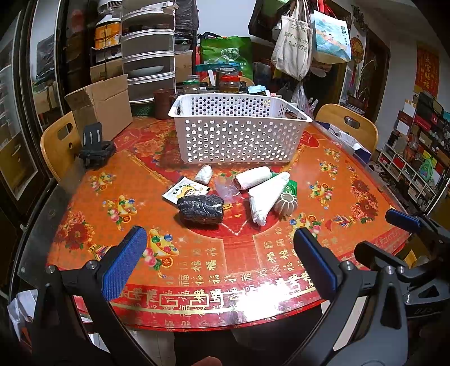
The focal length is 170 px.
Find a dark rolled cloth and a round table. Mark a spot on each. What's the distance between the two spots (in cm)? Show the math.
Dark rolled cloth: pixel (201, 208), depth ≈ 28.5 cm
Round table: pixel (112, 180), depth ≈ 38.9 cm
Gap across the image ≈ 25.1 cm
Depth gap = 38.9 - 28.5 = 10.4 cm
Straight-line distance = √(gap across the image² + depth gap²) = √(25.1² + 10.4²) = 27.2 cm
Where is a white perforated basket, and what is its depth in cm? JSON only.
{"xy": [239, 132], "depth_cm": 37.2}
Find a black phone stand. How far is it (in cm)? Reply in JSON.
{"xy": [96, 146], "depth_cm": 41.3}
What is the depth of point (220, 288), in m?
0.218
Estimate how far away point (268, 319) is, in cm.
17.8
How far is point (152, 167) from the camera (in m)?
0.438
